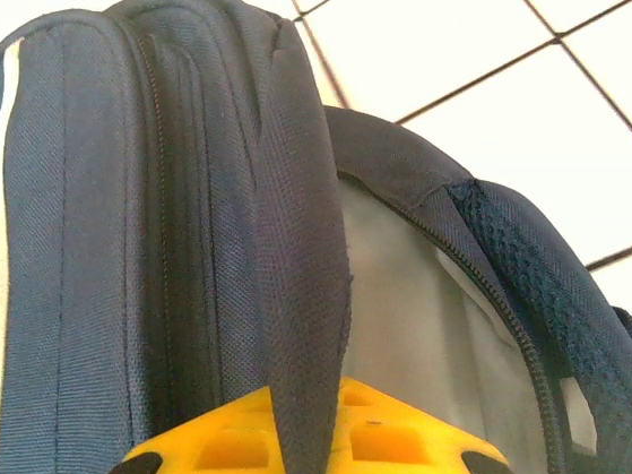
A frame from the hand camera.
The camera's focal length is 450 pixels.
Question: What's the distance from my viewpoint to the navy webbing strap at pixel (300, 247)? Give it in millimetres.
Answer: It's roughly 79 millimetres from the lens.

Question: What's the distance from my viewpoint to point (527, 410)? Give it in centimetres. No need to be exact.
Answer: I'd say 15 centimetres.

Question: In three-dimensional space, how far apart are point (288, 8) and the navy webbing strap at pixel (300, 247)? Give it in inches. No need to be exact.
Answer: That's roughly 10 inches.

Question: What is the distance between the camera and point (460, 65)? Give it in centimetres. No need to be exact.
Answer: I'd say 22 centimetres.

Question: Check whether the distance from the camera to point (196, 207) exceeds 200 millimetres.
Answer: No

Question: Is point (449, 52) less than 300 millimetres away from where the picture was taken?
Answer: Yes

